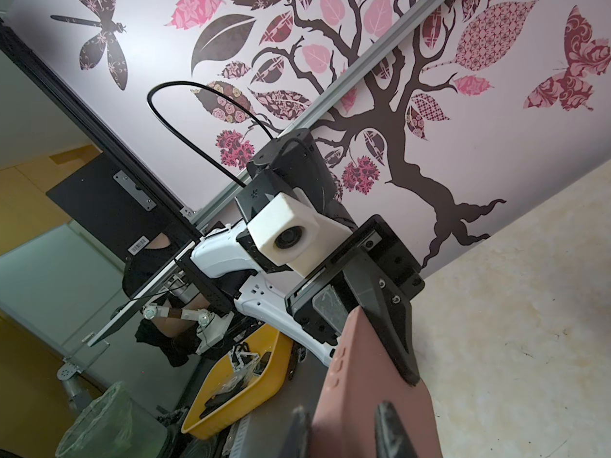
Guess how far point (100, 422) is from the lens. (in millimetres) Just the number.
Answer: 1215
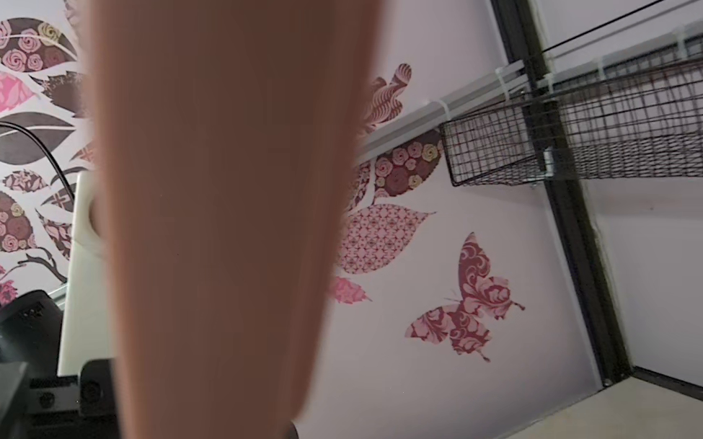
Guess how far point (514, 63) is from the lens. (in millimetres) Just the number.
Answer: 829
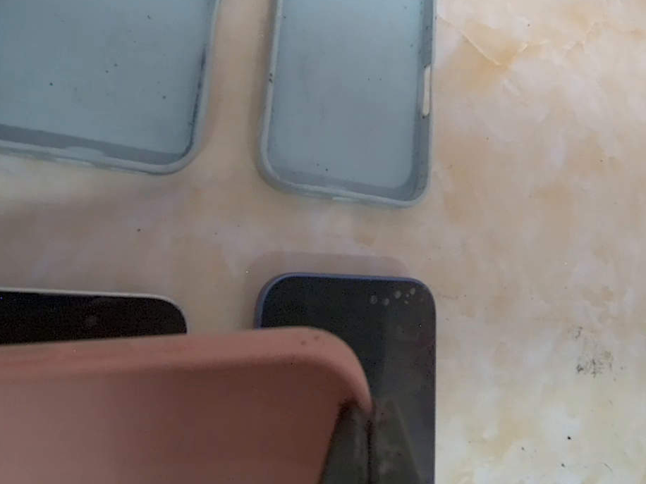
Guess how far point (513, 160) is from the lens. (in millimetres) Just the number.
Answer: 229
